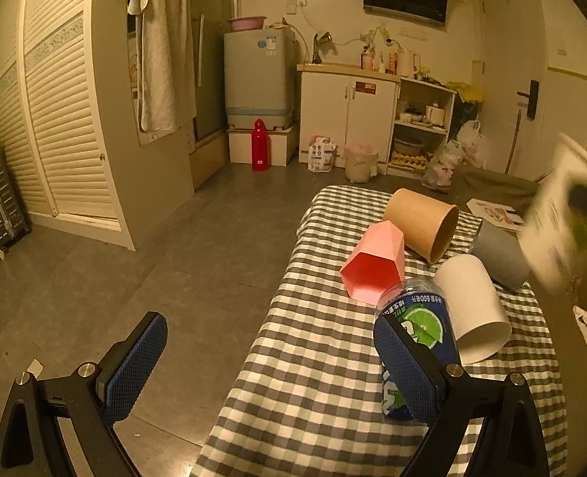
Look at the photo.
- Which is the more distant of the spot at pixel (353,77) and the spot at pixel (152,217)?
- The spot at pixel (353,77).
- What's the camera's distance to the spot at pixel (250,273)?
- ~1025mm.
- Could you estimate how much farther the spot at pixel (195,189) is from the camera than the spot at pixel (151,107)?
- ~649mm.
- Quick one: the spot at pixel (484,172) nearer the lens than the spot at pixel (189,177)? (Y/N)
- Y.
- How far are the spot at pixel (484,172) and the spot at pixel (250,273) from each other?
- ~1162mm.
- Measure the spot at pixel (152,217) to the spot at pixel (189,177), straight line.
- ~397mm.
